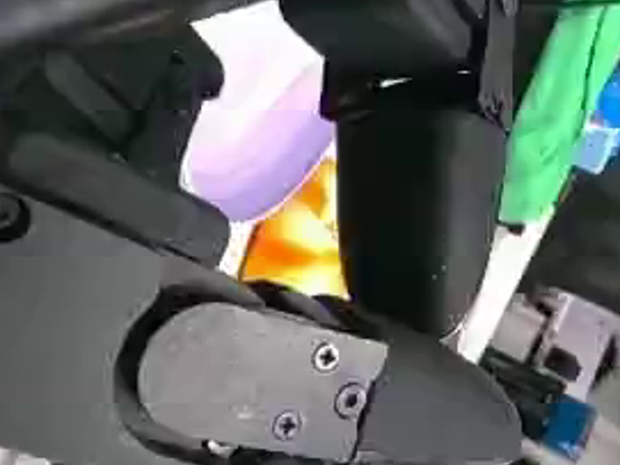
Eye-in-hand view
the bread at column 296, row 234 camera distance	47.7 cm
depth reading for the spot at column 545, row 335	521.7 cm
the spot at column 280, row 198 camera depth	42.0 cm
